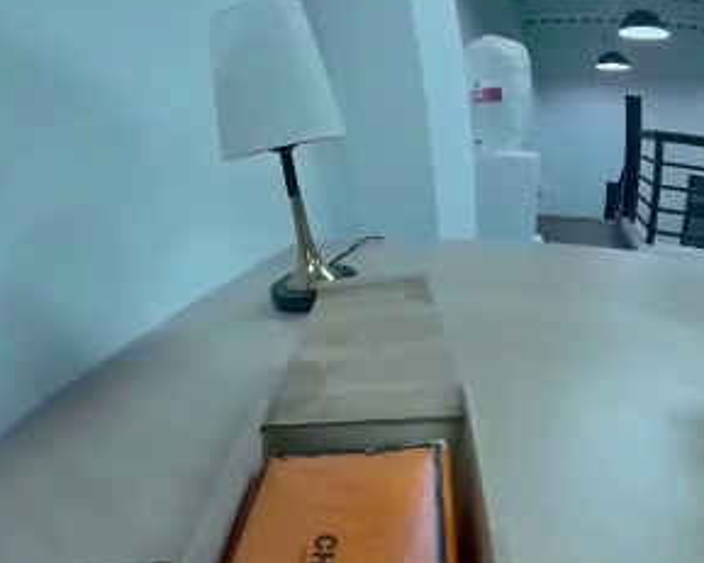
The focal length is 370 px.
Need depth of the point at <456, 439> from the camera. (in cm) 16.1 centimeters
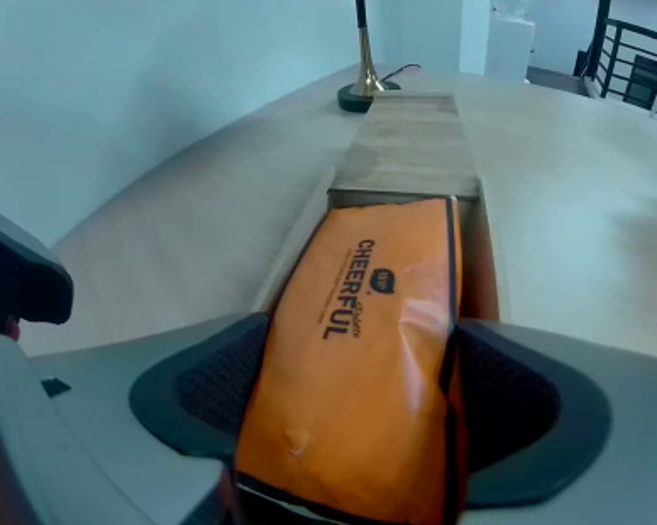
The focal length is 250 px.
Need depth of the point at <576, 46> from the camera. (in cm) 199.7 centimeters
